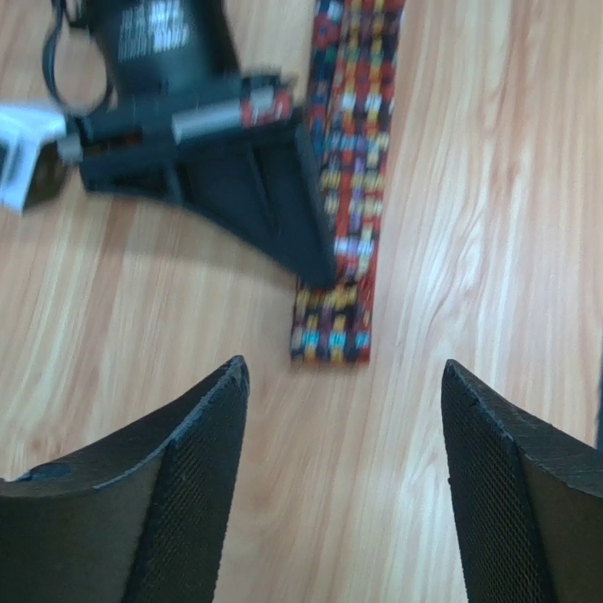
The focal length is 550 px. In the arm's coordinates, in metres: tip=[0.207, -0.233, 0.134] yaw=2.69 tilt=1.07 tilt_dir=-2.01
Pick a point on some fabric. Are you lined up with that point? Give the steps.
Fabric: at (322, 323)
Spot straight below the gripper: (350, 393)
Error right in the image ≈ -0.013 m
Error up in the image ≈ 0.035 m
Image right, in the arm's axes = (cos(yaw), sin(yaw)) = (cos(2.69), sin(2.69)) = (-0.900, 0.436)
Image up, in the arm's axes = (-sin(yaw), cos(yaw)) = (-0.436, -0.900)
Move = error right * image right + error up * image up = -0.013 * (-0.900, 0.436) + 0.035 * (-0.436, -0.900) = (-0.004, -0.037) m
Goal = tip + move = (0.207, -0.233) + (-0.004, -0.037) = (0.203, -0.270) m
Distance to move = sqrt((-0.004)^2 + (-0.037)^2) = 0.037 m
Lined up (within 0.02 m)? 0.037 >= 0.02, so no
